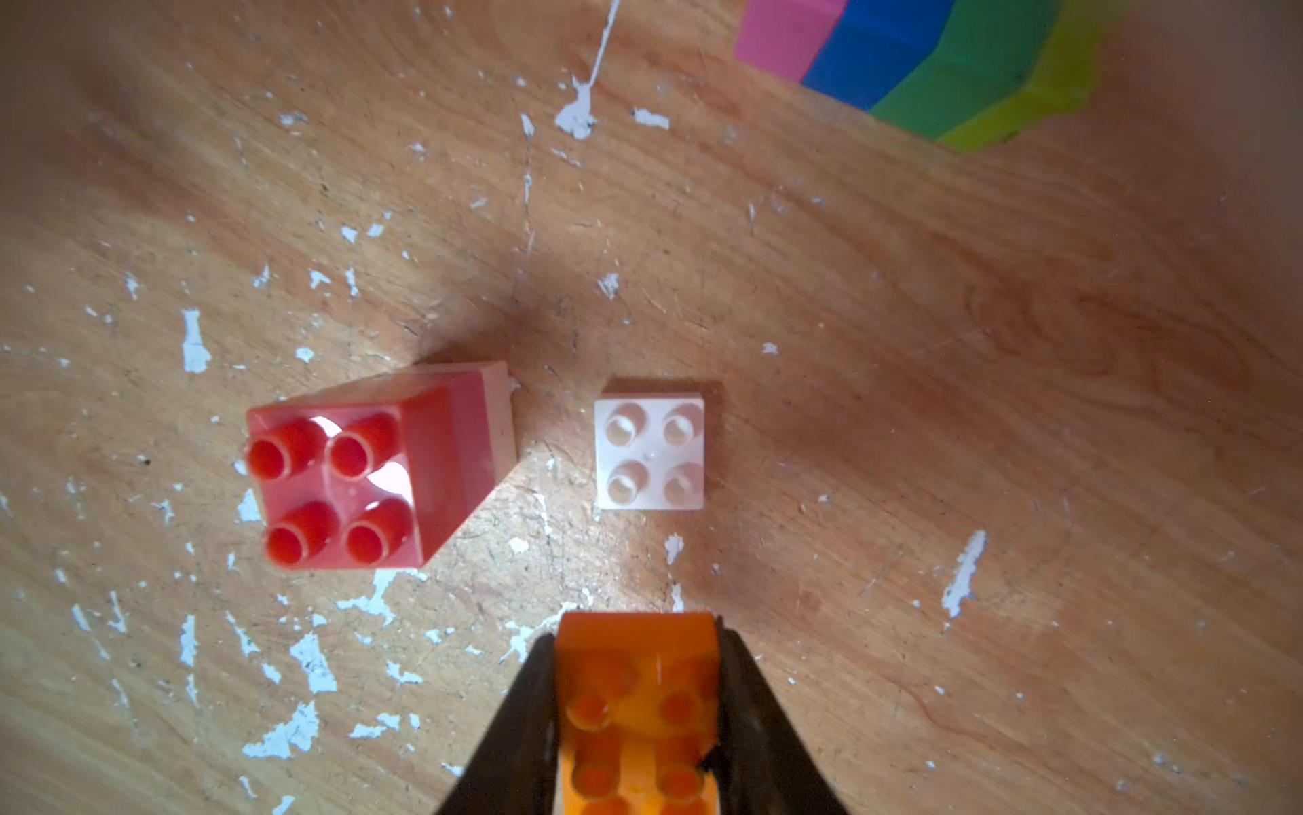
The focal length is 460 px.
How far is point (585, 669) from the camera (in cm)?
8.5
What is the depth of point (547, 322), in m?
0.139
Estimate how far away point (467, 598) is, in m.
0.157
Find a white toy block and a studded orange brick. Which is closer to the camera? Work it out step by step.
White toy block: at (649, 426), depth ≈ 13.5 cm
Studded orange brick: at (635, 663), depth ≈ 8.5 cm
Comparison: 8.5 < 13.5
Answer: studded orange brick
